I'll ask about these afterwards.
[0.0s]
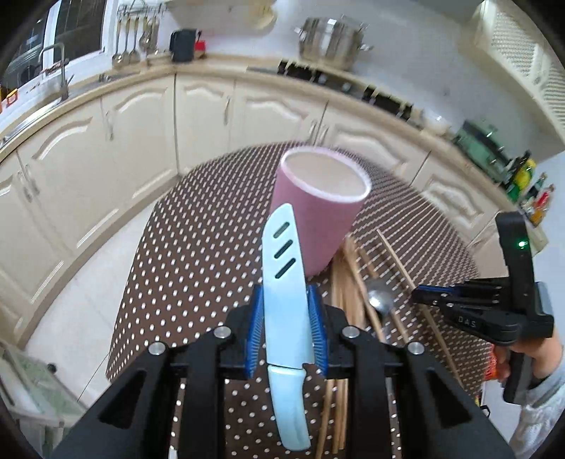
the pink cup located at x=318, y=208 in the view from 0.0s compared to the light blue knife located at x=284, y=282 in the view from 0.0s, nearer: the light blue knife
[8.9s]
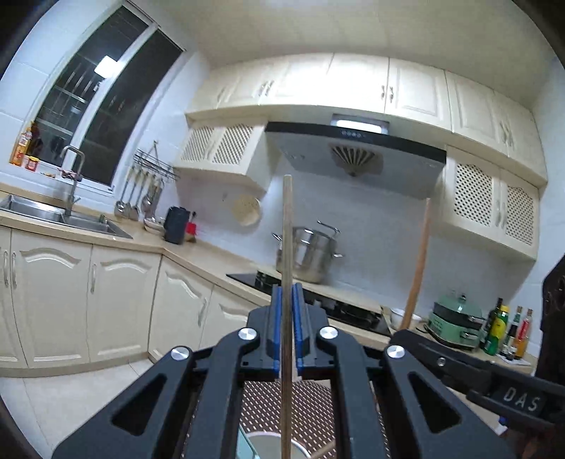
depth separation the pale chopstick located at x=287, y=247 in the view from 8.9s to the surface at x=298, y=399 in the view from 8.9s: 238 mm
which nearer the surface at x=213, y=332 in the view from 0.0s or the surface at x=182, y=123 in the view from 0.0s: the surface at x=213, y=332 in the view from 0.0s
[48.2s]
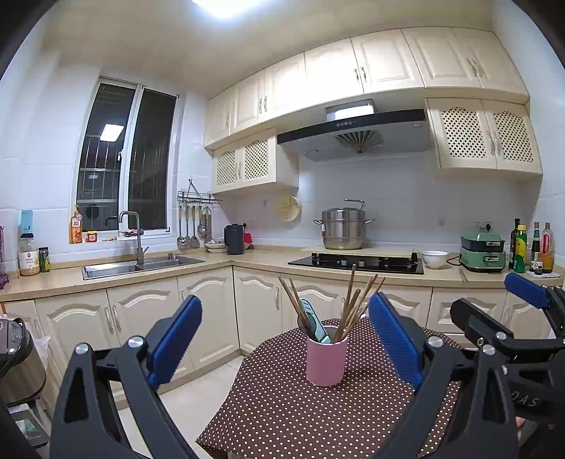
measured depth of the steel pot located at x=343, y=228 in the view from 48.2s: 1224 mm
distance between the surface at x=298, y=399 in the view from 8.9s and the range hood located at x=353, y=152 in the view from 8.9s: 1078 mm
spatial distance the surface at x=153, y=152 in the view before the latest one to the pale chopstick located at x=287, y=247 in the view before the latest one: 1690 mm
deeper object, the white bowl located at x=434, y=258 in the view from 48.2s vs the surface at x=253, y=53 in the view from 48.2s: the surface at x=253, y=53 in the view from 48.2s
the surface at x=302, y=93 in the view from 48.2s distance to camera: 1226 mm
